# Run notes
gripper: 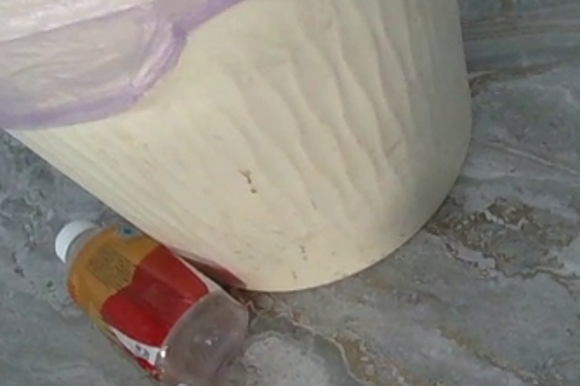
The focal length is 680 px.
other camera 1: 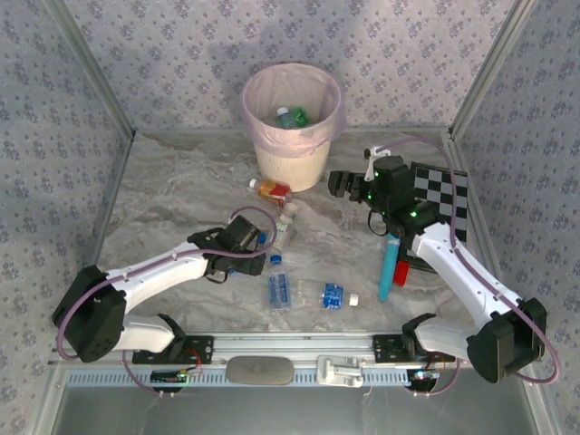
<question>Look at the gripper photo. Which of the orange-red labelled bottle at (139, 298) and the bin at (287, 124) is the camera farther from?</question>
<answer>The more distant is the orange-red labelled bottle.</answer>
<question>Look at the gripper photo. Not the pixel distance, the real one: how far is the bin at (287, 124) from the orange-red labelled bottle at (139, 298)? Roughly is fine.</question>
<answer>Straight line: 14 cm.</answer>
